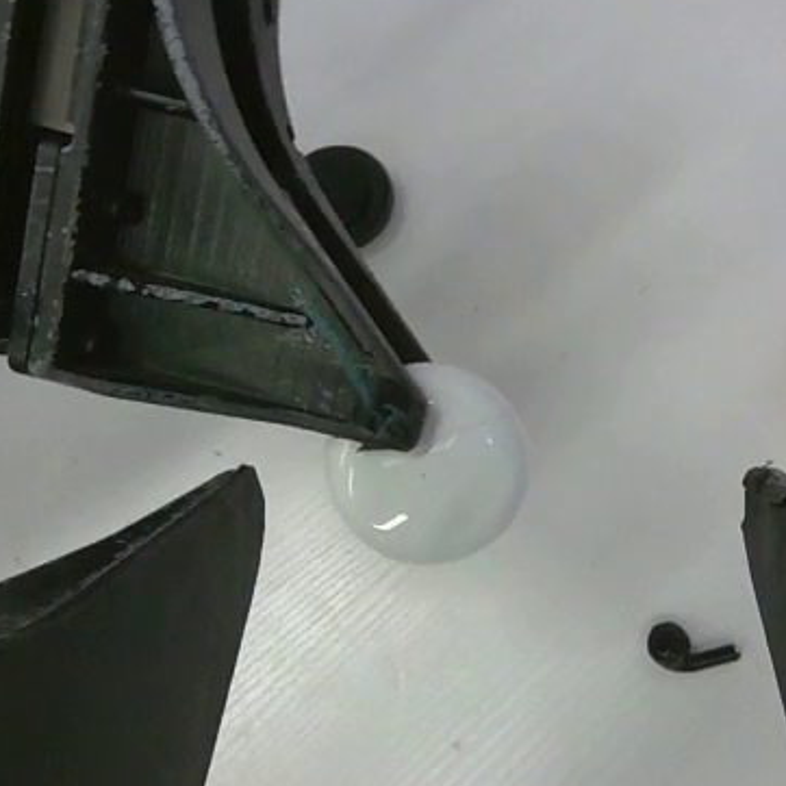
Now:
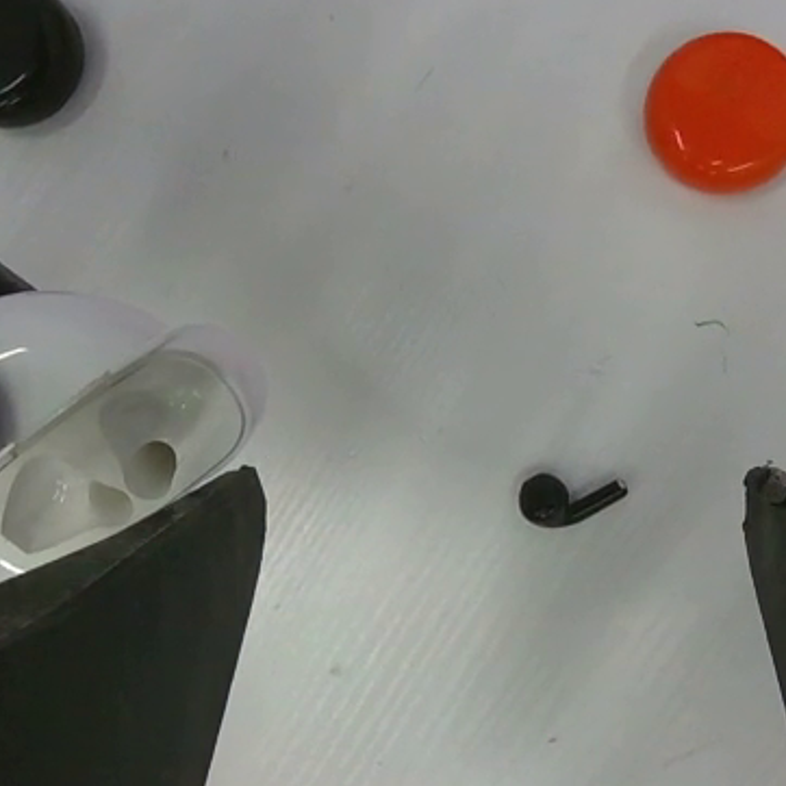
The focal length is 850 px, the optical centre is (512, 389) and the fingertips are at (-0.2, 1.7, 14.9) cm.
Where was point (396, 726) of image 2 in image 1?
out of view
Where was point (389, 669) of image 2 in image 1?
[503, 756]
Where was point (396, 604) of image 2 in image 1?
[522, 701]
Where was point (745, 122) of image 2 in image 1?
out of view
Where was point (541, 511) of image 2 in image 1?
[664, 651]
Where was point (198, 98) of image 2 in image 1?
[466, 263]
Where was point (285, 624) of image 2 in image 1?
[425, 695]
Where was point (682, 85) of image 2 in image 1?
out of view
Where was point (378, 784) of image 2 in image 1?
out of view
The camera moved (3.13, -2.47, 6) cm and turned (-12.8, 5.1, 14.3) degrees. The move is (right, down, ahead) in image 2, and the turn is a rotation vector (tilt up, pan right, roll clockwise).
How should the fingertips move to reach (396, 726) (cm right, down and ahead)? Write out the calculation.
Same point in image 1: out of view, so can't triangulate
Depth ≈ 26.0 cm
Right of the camera = (x - centre x) * depth / focal length = (396 - 512) * 26.0 / 850 = -3.5 cm
Down from the camera = (y - centre y) * depth / focal length = (726 - 389) * 26.0 / 850 = 10.3 cm
From the fingertips = (right, down, depth) - fingertips = (-3.5, 10.3, 26.0) - (-0.2, 1.7, 14.9) = (-3.3, 8.6, 11.1) cm
If I closed now, would that point be between the fingertips? no
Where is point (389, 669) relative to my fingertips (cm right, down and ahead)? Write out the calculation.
Same point in image 1: (503, 756)
Lens distortion: small
With the camera's turn undone = (503, 756) rotated by (12.8, -5.1, -14.3) degrees = (493, 550)
Parallax in y = 550 - 669 = -119 px
Pixels from centre = 550 - 389 = 161 px
Depth = (focal length * move down - pixels from centre * move ahead) / parallax = (850 * (-2.47) - 161 * 6) / (-119) = (-2099.5 - 966) / (-119) = -3065.5 / (-119) = 25.8 cm
Right of the camera = (x - centre x) * depth / focal length = (389 - 512) * 25.8 / 850 = -3.7 cm
Down from the camera = (y - centre y) * depth / focal length = (669 - 389) * 25.8 / 850 = 8.5 cm
From the fingertips = (right, down, depth) - fingertips = (-3.7, 8.5, 25.8) - (-0.2, 1.7, 14.9) = (-3.5, 6.8, 10.9) cm
If I closed now, would that point be between the fingertips? no
